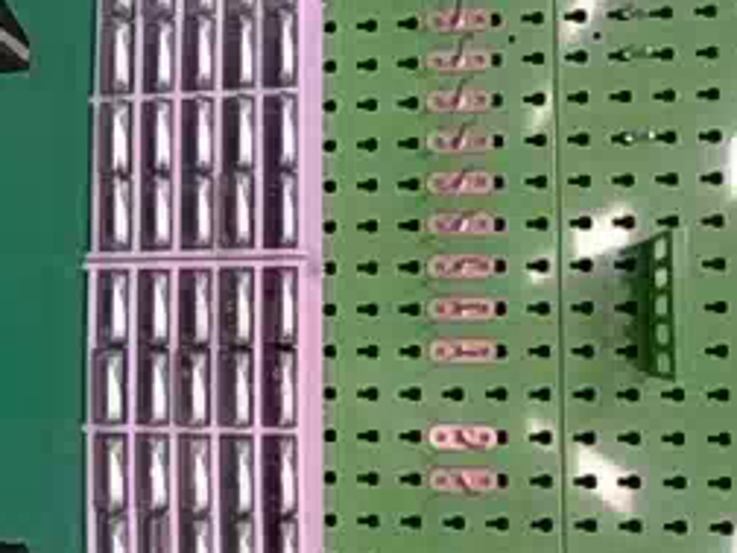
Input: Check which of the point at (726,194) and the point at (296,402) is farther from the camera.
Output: the point at (726,194)
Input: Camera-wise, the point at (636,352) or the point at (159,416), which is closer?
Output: the point at (159,416)
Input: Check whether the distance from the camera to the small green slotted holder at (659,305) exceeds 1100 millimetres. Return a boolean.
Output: false
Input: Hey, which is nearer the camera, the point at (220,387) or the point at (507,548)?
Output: the point at (220,387)
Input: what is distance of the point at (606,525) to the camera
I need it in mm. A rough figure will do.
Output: about 720 millimetres
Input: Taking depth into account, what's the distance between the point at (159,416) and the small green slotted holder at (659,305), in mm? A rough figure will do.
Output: about 540 millimetres
